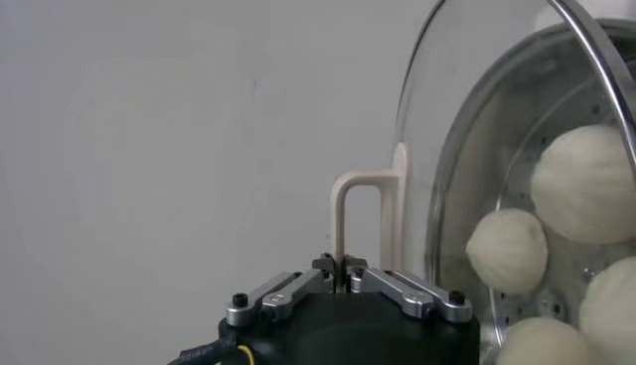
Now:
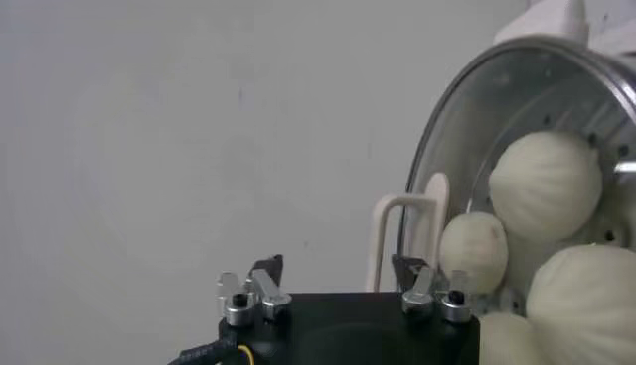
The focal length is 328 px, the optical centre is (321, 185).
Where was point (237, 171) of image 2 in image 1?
[253, 167]
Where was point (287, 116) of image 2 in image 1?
[303, 108]
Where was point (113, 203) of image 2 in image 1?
[133, 204]
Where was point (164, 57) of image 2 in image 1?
[174, 52]
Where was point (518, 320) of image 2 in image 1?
[562, 328]
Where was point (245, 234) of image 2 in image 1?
[265, 231]
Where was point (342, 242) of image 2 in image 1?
[363, 236]
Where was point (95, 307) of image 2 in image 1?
[122, 306]
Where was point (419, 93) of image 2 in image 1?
[441, 78]
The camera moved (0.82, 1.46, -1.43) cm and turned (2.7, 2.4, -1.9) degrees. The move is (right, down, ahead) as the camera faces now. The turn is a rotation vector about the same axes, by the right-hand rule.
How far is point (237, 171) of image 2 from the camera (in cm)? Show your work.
Same point in image 1: (253, 167)
Lens distortion: small
Corrected for the turn = (253, 167) rotated by (-2.7, -2.4, 1.9) degrees = (239, 180)
Parallax in y = 180 - 171 = 9 px, too small to triangulate
Estimated depth: about 52.8 cm
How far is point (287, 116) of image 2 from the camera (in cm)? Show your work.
Same point in image 1: (303, 108)
Lens distortion: small
Corrected for the turn = (303, 108) rotated by (-2.7, -2.4, 1.9) degrees = (292, 123)
Parallax in y = 123 - 116 = 7 px, too small to triangulate
Estimated depth: about 52.7 cm
